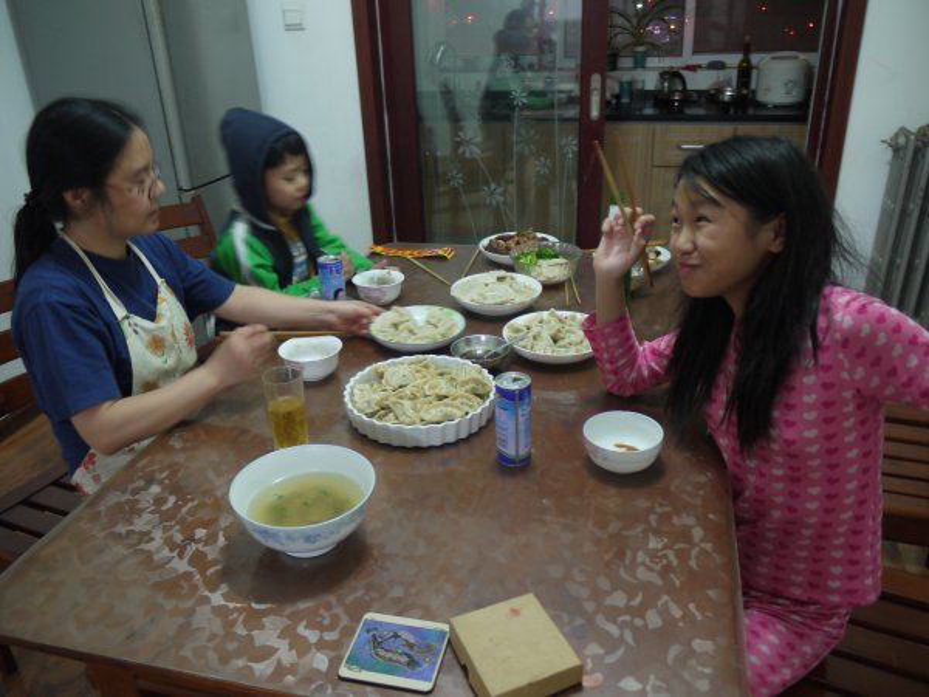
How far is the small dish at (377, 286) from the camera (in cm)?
182.4
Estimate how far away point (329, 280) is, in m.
1.782
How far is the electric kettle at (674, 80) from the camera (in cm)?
427.3
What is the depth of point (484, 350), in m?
1.437
